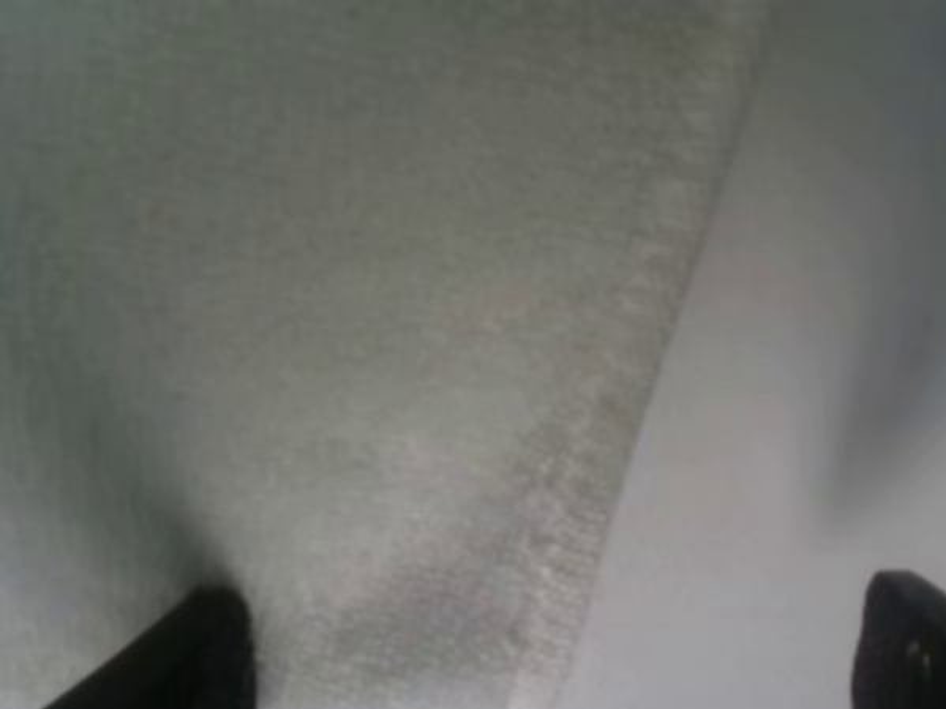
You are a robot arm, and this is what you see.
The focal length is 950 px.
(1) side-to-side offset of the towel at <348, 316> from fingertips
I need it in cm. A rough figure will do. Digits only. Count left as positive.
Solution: 2
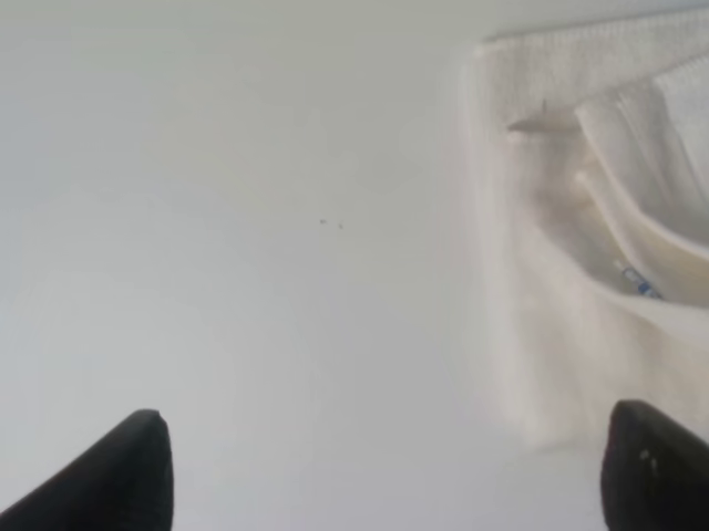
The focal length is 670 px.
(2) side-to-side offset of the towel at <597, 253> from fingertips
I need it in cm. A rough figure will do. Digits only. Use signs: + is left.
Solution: -10
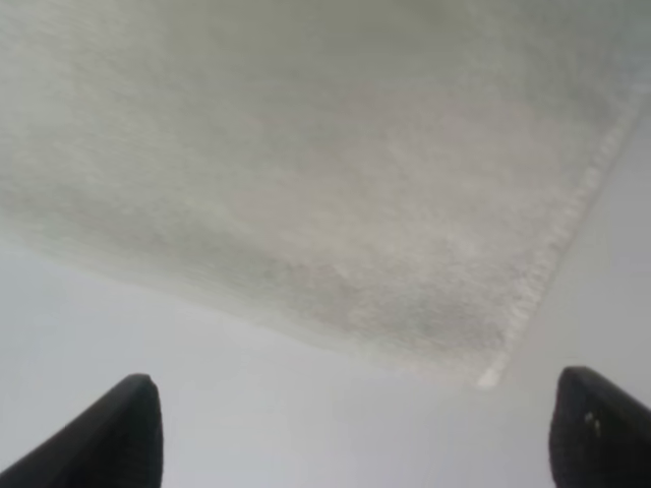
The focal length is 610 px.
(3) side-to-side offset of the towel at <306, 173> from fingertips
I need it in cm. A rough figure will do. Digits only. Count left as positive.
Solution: 1
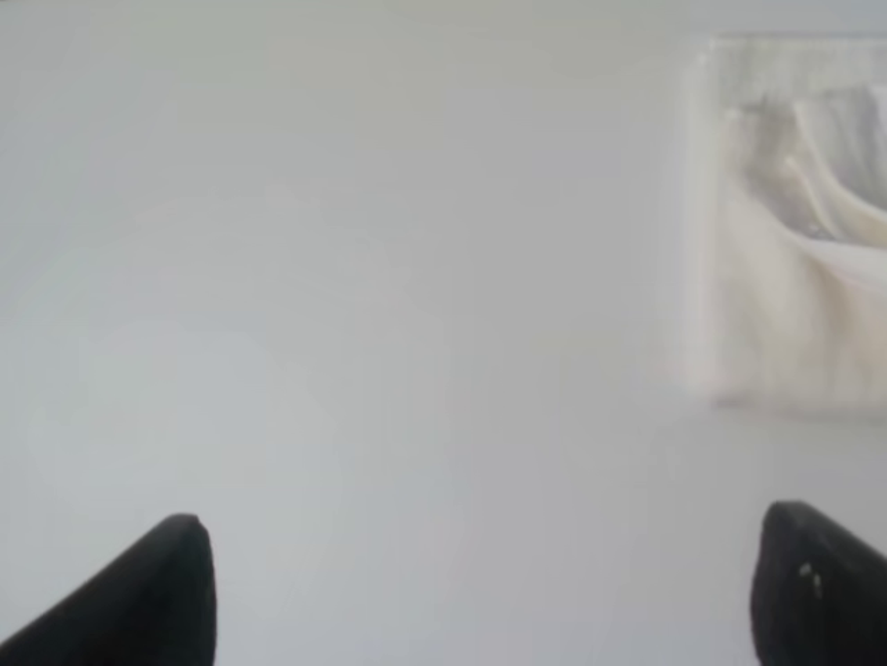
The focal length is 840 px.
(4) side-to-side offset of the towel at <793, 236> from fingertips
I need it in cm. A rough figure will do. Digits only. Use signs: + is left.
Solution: -15
